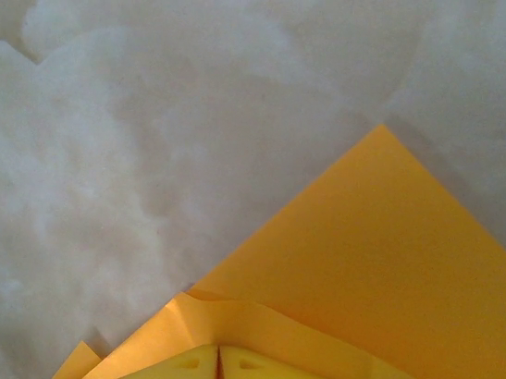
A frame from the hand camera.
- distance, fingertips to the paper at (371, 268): 4.5 cm
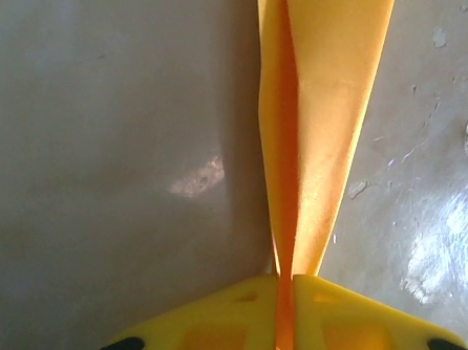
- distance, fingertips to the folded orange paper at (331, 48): 5.7 cm
